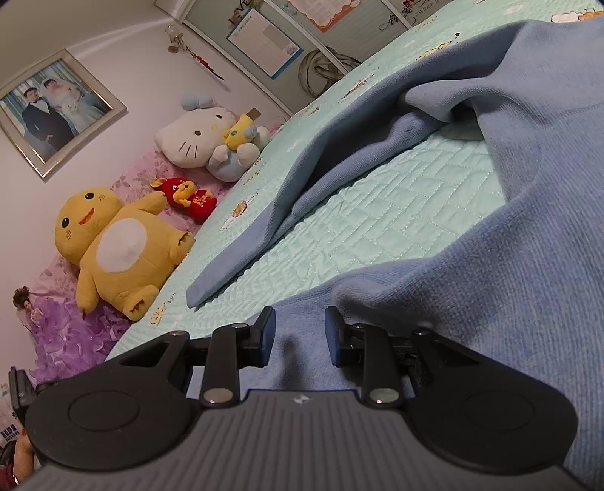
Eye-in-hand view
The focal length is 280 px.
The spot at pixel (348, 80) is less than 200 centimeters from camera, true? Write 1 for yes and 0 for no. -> 1
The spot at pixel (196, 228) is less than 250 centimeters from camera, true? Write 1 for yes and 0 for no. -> 1
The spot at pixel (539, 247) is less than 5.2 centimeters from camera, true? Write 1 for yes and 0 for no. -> 0
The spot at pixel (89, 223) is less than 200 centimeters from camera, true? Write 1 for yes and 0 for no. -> 1
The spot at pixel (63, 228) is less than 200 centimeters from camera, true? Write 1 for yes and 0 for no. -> 1
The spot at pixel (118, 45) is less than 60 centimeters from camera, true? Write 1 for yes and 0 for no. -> 0
